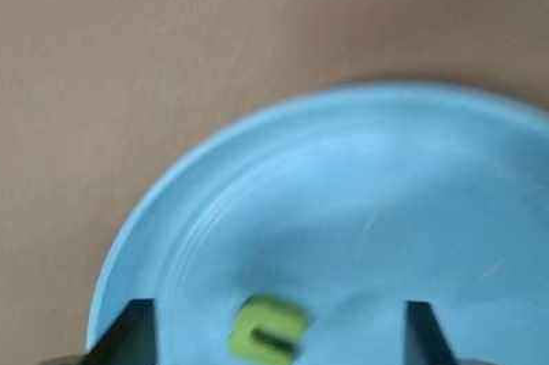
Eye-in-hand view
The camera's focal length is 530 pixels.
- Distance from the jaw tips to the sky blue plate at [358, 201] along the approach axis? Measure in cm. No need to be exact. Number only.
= 2
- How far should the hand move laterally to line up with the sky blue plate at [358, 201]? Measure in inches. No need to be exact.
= right 1
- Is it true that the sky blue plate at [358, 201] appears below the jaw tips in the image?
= no
